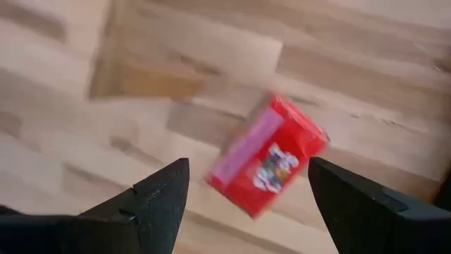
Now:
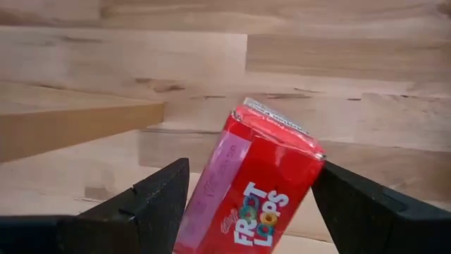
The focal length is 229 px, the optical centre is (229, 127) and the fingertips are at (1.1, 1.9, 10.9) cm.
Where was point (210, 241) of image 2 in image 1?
[236, 181]
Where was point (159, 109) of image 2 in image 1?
[195, 85]
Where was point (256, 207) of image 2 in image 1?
[275, 164]
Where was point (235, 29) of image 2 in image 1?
[273, 35]
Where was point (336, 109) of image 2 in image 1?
[339, 121]
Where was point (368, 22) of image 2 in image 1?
[380, 58]
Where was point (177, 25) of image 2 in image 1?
[227, 20]
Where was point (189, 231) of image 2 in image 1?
[225, 169]
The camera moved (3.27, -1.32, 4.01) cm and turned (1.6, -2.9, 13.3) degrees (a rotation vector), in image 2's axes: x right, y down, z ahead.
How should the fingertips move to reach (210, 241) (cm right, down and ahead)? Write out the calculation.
Same point in image 1: (236, 181)
Lens distortion: small
Without the rotation = (236, 181) rotated by (-1.6, 2.9, -13.3) degrees = (261, 184)
Parallax in y = 184 - 241 = -57 px
Pixels from centre = 184 - 127 = 57 px
Depth = (focal length * move down - pixels from centre * move ahead) / parallax = (229 * (-1.32) - 57 * 4.01) / (-57) = (-302.28 - 228.57) / (-57) = -530.85 / (-57) = 9.3 cm
Right of the camera = (x - centre x) * depth / focal length = (210 - 229) * 9.3 / 229 = -0.8 cm
Down from the camera = (y - centre y) * depth / focal length = (241 - 127) * 9.3 / 229 = 4.6 cm
From the fingertips = (right, down, depth) - fingertips = (-0.8, 4.6, 9.3) - (1.1, 1.9, 10.9) = (-1.9, 2.7, -1.6) cm
Between the fingers? no
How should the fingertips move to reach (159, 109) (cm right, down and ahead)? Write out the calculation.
Same point in image 1: (195, 85)
Lens distortion: small
Without the rotation = (195, 85) rotated by (-1.6, 2.9, -13.3) degrees = (199, 99)
Parallax in x = 199 - 159 = 40 px
Pixels from centre = 199 - 229 = -30 px
Depth = (focal length * move right - pixels from centre * move ahead) / parallax = (229 * 3.27 - (-30) * 4.01) / 40 = (748.83 - (-120.3)) / 40 = 869.13 / 40 = 21.7 cm
Right of the camera = (x - centre x) * depth / focal length = (159 - 229) * 21.7 / 229 = -6.6 cm
Down from the camera = (y - centre y) * depth / focal length = (109 - 127) * 21.7 / 229 = -1.7 cm
From the fingertips = (right, down, depth) - fingertips = (-6.6, -1.7, 21.7) - (1.1, 1.9, 10.9) = (-7.7, -3.6, 10.8) cm
Between the fingers? no
